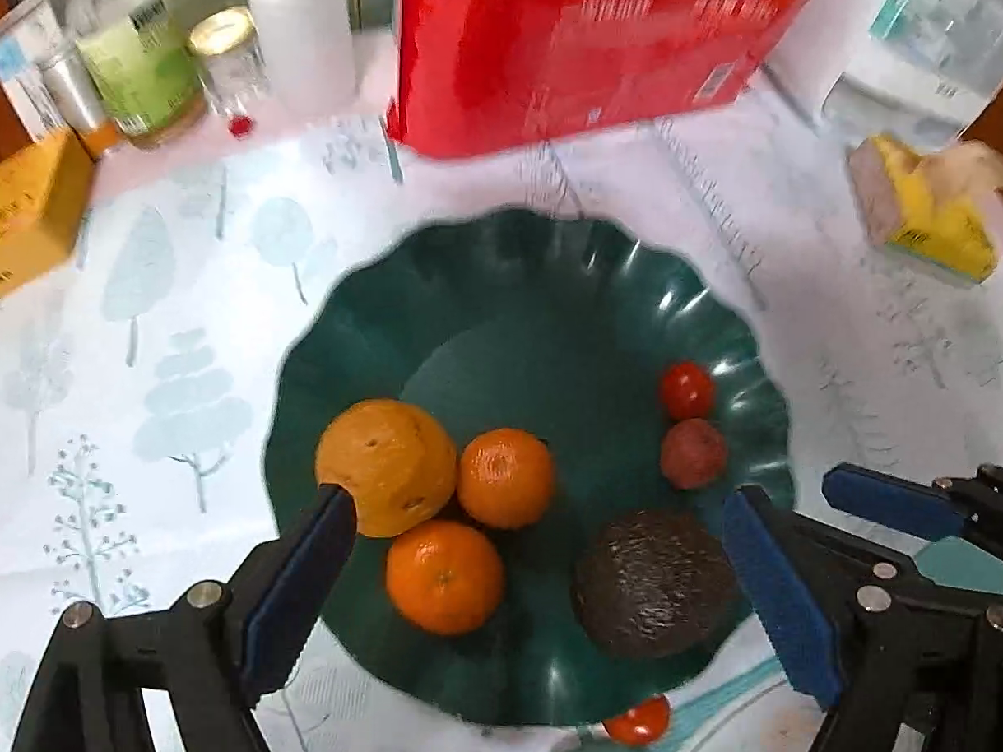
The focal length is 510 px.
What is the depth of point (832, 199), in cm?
33.4
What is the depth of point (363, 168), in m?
0.284
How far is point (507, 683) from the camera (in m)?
0.174
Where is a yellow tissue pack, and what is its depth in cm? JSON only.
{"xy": [917, 200], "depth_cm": 28.1}
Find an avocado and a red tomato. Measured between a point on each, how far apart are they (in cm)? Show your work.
Avocado: pixel (652, 582), depth ≈ 16.0 cm
Red tomato: pixel (684, 386), depth ≈ 22.5 cm
Gap in the image plane ≈ 7.1 cm
Depth gap = 22.5 − 16.0 = 6.5 cm
Straight-line distance = √(gap in the image plane² + depth gap²) = √(7.1² + 6.5²) = 9.6 cm
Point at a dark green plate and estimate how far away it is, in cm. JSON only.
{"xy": [520, 319], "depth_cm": 24.9}
